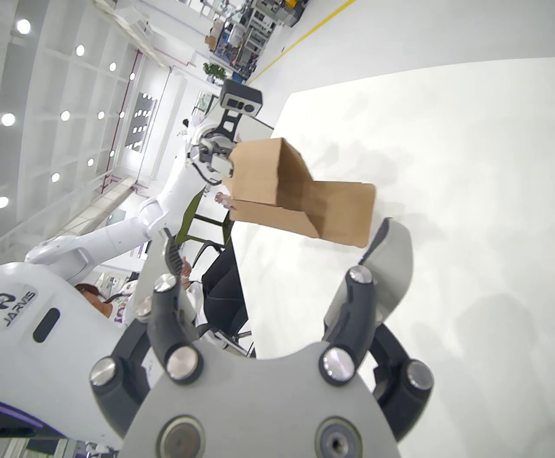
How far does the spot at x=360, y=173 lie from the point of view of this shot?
13.0 inches
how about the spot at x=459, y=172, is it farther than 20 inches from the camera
no
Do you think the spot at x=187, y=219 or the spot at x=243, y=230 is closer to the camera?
the spot at x=243, y=230
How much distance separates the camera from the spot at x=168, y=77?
206.2 inches
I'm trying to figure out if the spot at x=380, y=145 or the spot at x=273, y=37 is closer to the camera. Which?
the spot at x=380, y=145
